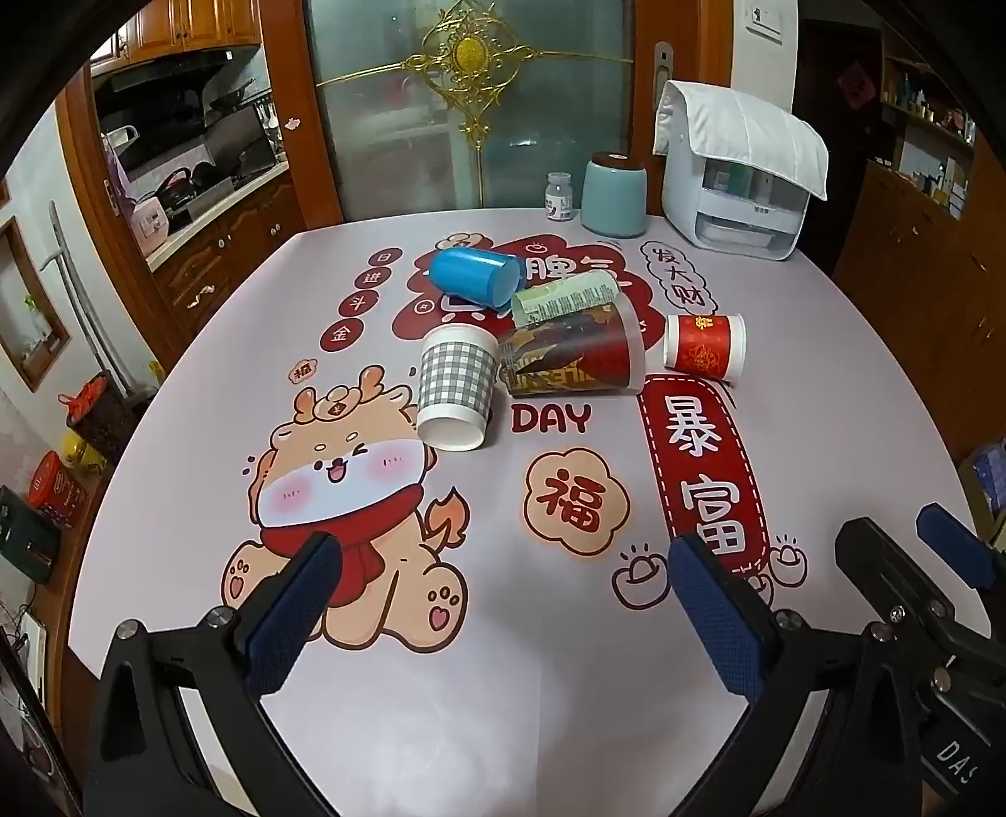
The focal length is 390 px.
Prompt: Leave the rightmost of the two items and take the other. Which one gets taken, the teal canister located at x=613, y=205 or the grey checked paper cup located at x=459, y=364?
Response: the grey checked paper cup

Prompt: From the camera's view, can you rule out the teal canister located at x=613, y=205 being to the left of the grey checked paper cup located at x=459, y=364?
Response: yes

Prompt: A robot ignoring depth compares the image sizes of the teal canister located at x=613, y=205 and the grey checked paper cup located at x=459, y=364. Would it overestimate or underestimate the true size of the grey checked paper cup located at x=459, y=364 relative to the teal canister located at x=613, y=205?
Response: overestimate

